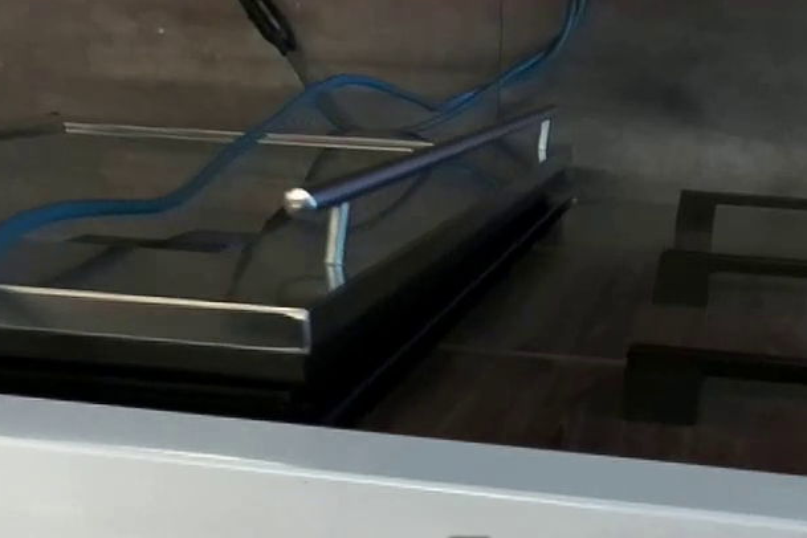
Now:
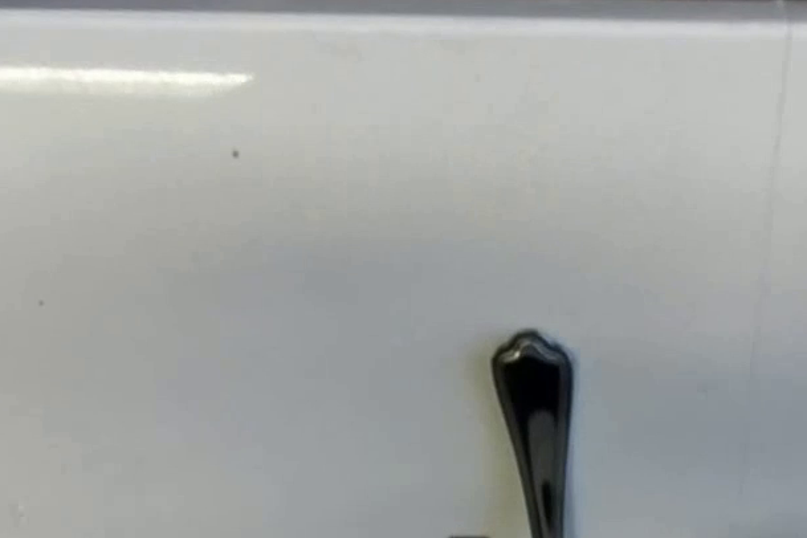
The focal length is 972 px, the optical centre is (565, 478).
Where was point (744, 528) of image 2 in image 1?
out of view
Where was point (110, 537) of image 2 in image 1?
out of view
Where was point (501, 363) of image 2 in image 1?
out of view
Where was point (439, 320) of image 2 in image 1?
out of view
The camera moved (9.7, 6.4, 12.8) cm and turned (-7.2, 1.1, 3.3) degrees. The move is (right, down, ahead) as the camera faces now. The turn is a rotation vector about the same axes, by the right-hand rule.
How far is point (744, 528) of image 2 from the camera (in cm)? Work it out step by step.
Match in image 1: out of view, so can't triangulate
Depth by eye ≈ 25.4 cm
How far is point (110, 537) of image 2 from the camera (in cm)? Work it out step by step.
Match in image 1: out of view, so can't triangulate
Depth by eye ≈ 27.9 cm
